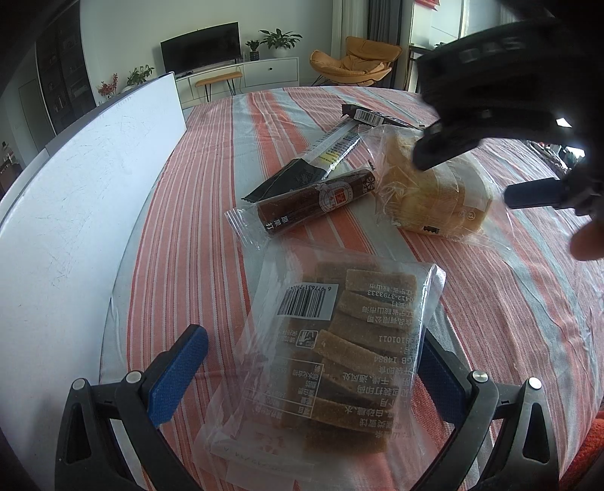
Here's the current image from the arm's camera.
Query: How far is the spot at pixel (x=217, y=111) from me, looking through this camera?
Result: 319 mm.
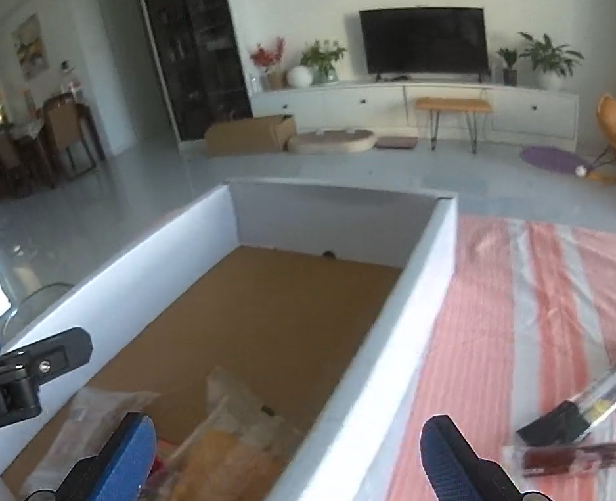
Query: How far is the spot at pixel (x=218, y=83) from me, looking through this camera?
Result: 3084 mm.
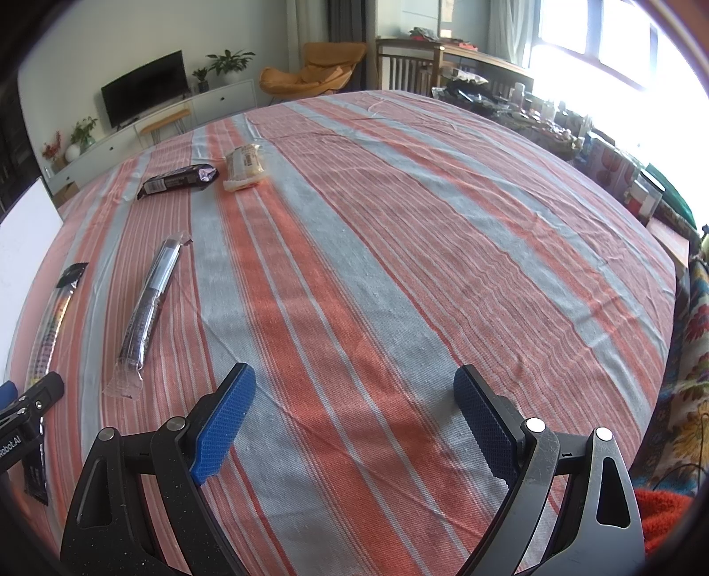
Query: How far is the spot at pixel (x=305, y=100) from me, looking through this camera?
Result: 464 mm.
